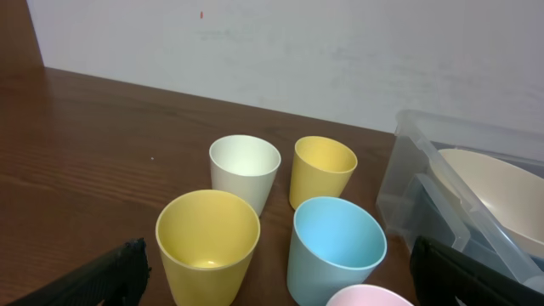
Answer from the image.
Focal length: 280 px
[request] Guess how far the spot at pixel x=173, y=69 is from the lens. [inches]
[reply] approx. 22.6 in
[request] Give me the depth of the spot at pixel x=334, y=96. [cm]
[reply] approx. 56.6 cm
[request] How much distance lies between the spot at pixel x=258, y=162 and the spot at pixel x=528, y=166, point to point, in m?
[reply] approx. 0.362 m
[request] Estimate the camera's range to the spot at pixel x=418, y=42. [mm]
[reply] approx. 496 mm
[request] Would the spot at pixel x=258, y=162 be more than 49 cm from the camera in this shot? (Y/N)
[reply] N
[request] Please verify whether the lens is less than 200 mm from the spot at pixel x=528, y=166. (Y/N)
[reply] N
